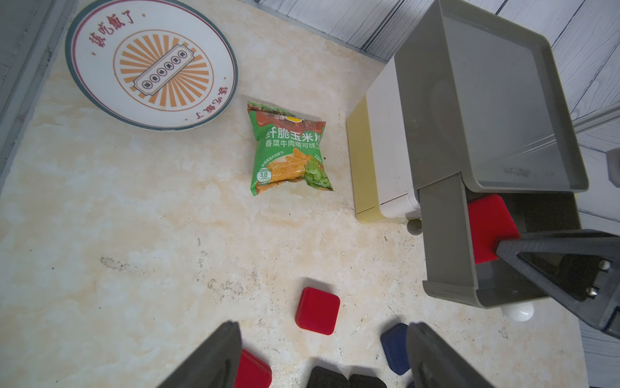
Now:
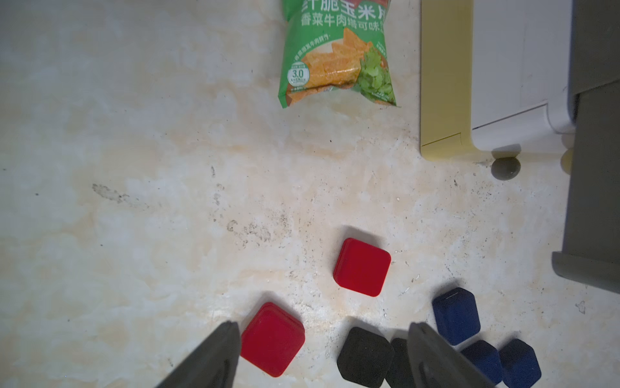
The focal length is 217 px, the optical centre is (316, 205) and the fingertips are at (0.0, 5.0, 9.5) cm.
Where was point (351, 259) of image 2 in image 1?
[309, 305]
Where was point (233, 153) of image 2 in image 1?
[216, 227]
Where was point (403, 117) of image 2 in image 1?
[342, 194]
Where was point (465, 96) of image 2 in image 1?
[374, 184]
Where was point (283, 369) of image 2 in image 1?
out of view
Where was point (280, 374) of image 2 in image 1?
out of view
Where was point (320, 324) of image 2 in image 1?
[285, 367]
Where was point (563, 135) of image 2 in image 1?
[420, 210]
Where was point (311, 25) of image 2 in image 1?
[272, 146]
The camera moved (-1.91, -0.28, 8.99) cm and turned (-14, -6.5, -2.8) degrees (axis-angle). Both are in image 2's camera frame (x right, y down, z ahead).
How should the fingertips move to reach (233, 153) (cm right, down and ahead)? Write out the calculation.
Match in image 1: (216, 227)
Lens distortion: small, but non-square pixels can throw off triangulation
Estimated depth ≈ 23.0 cm
Right of the camera ≈ -8.8 cm
Down from the camera ≈ -5.2 cm
Offset = (right, down, depth) - fingertips = (-8.8, -5.2, 23.0) - (0.0, 5.0, 9.5) = (-8.8, -10.2, 13.5) cm
Between the fingers? no
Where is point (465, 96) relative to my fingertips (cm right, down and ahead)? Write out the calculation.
Match in image 1: (374, 184)
Lens distortion: small
Without the rotation = (374, 184) rotated by (14, 6.5, 2.8) degrees = (408, 130)
Shift in x = 408 - 465 = -57 px
Pixels from centre = 408 - 316 = 92 px
Depth = (focal length * move right - pixels from centre * move ahead) / shift = (217 * (-1.91) - 92 * 8.99) / (-57) = (-414.47 - 827.08) / (-57) = -1241.55 / (-57) = 21.8 cm
Right of the camera ≈ 14.9 cm
Down from the camera ≈ -10.3 cm
Offset = (right, down, depth) - fingertips = (14.9, -10.3, 21.8) - (0.0, 5.0, 9.5) = (14.9, -15.3, 12.3) cm
Between the fingers? no
